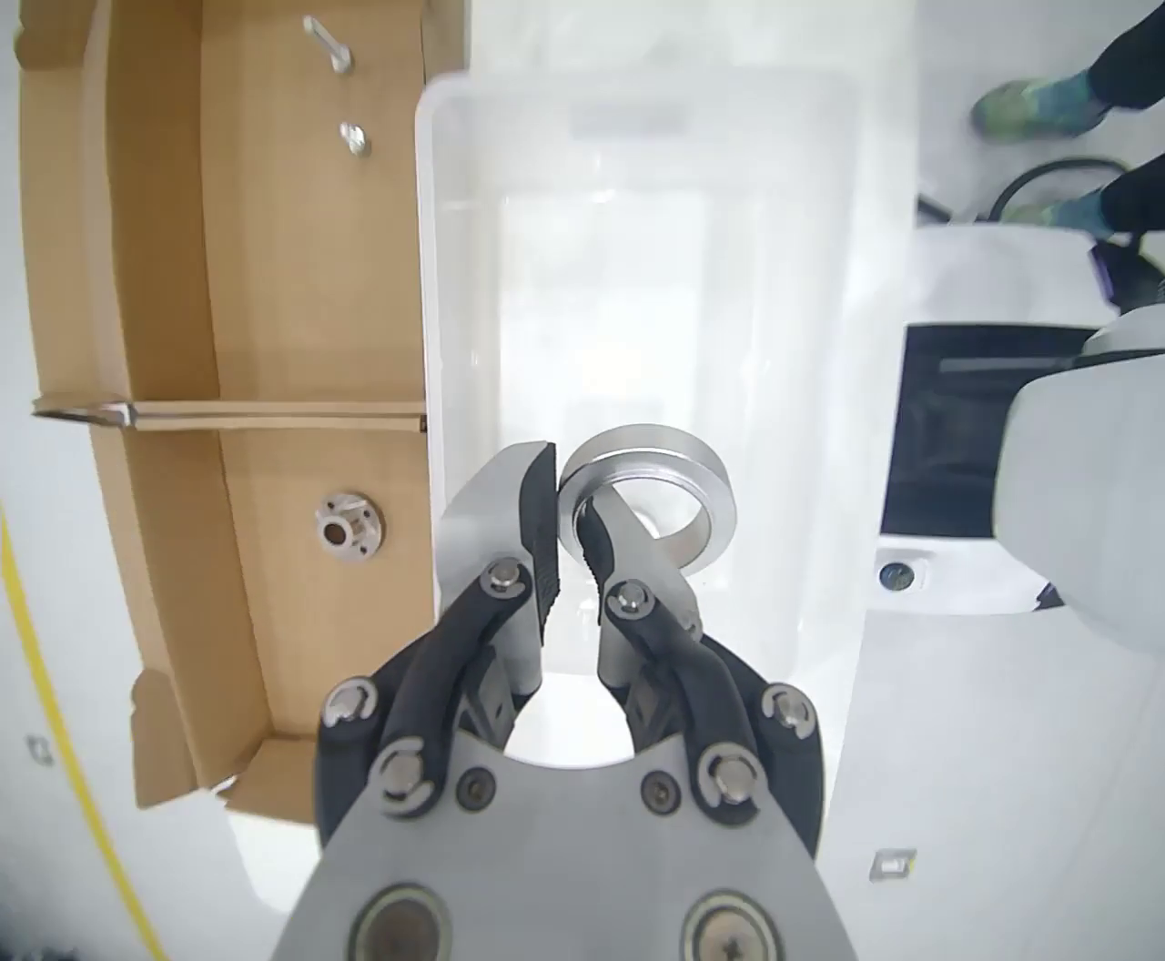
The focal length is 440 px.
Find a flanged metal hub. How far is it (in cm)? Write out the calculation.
Location: (348, 527)
Edges: (316, 527), (383, 527)
Size in the image = 383 - 316 = 67 px
Actual size ≈ 4.8 cm
Depth = focal length · actual size / size in the image = 440 · 4.8 / 67 = 31.5 cm
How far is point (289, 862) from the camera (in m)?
0.43
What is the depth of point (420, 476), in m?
0.33
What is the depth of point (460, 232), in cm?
23.6
